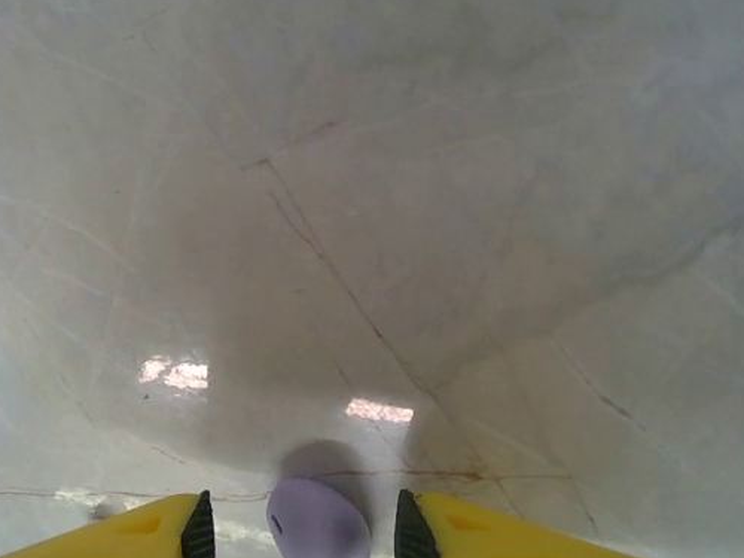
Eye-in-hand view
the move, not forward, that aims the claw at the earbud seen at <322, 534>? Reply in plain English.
0.3 cm to the right and 0.3 cm down, roughly.
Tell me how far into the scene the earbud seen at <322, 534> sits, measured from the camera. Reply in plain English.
The earbud seen at <322, 534> sits about 9.4 cm away.
